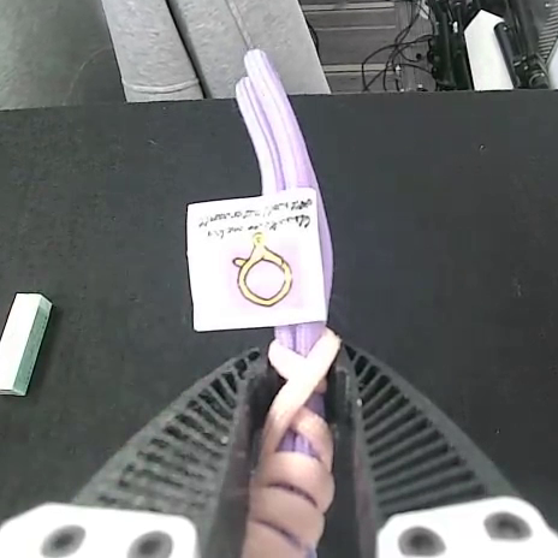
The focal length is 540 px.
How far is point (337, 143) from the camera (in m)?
0.393
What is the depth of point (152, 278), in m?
0.361
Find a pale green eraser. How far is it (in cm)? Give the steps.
Pixel: (18, 340)
Endpoints: (4, 393), (36, 294)
Apparent span = √((36 − 4)² + (393 − 294)²) = 104 px
Actual span ≈ 6.2 cm
Depth = focal length × actual span / apparent span = 540 × 6.2 / 104 = 32.2 cm
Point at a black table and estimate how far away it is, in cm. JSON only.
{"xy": [529, 223], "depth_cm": 36.1}
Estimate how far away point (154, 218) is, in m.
0.378
